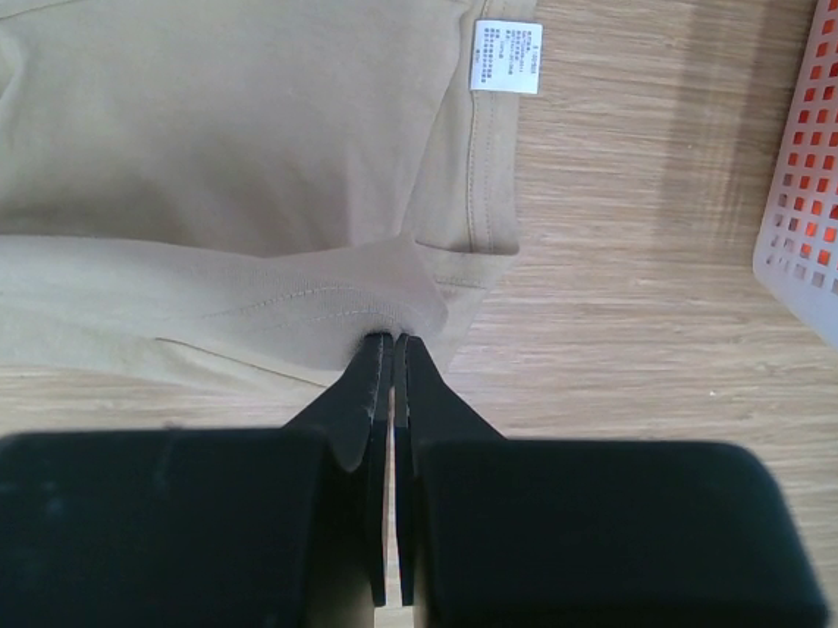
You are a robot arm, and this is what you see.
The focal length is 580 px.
| the cloth at pixel (220,162) to the small white neck label at pixel (508,47) dist | 140 mm. |
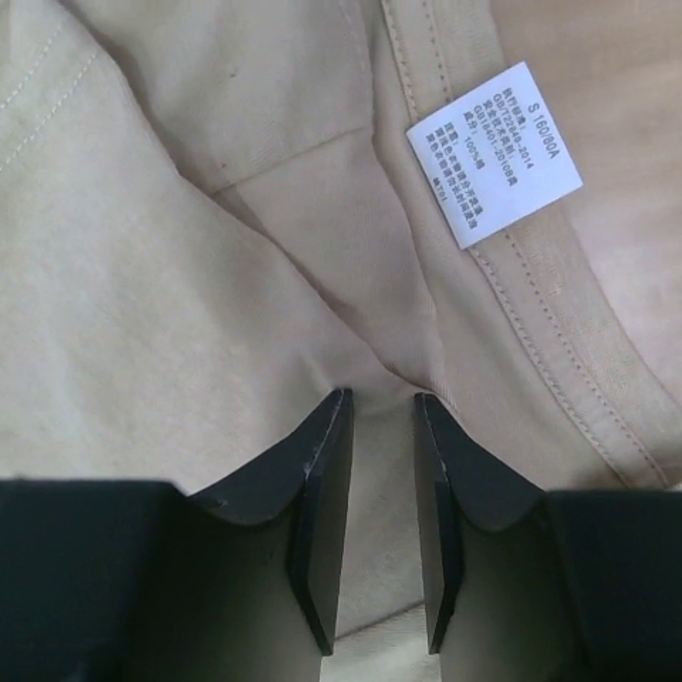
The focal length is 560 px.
| the cloth at pixel (193,237) to the small white neck label at pixel (493,157) dist | 76 mm. |
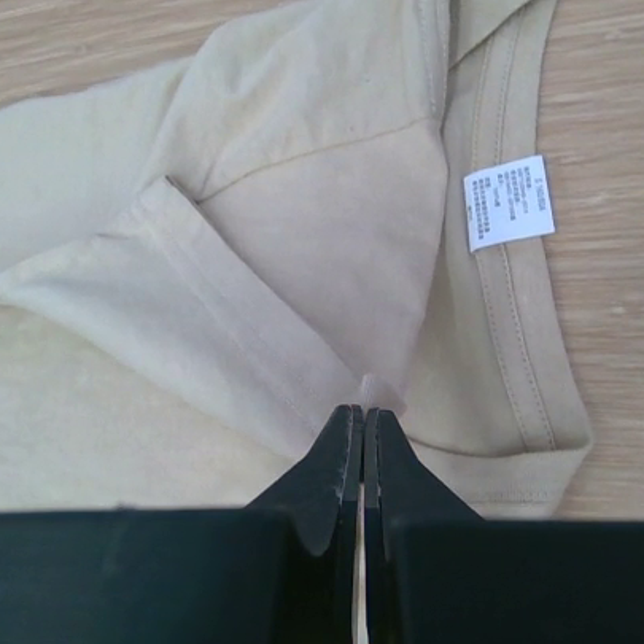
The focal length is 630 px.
| the tan t-shirt at pixel (194,253) to the small white neck label at pixel (506,194) dist | 132 mm. |
